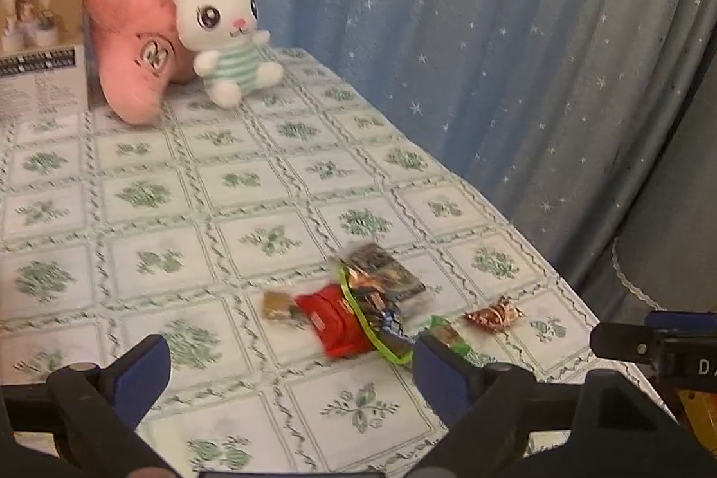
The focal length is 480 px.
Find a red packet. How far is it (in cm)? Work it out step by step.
Location: (342, 337)
Endpoints: (316, 292), (350, 355)
Span in pixels = √((350 - 316)² + (355 - 292)²) = 72 px
True span ≈ 5.5 cm
Distance from the camera = focal length · true span / span in pixels = 480 · 5.5 / 72 = 36.7 cm
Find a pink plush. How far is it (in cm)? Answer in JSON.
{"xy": [138, 47], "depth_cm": 54.9}
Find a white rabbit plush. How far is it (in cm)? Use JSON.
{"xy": [217, 15], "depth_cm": 54.1}
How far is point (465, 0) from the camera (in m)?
0.829
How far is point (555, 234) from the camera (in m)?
1.208
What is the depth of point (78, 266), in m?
0.378
